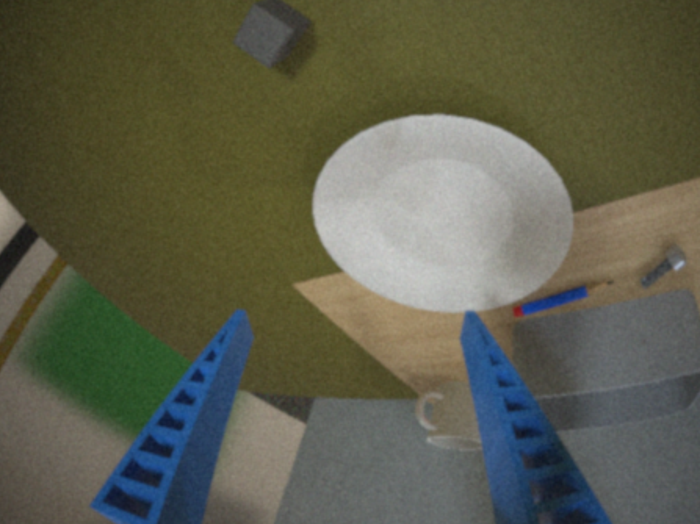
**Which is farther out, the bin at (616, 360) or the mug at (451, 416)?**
The mug is further.

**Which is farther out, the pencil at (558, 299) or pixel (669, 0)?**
The pencil at (558, 299) is further.

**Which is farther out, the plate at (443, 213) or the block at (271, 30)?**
The plate is further.

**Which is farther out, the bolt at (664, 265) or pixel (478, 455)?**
Pixel (478, 455) is further.

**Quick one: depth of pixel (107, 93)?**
Somewhere near 22.1 centimeters.

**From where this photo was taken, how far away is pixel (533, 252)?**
21.2 centimeters or so.

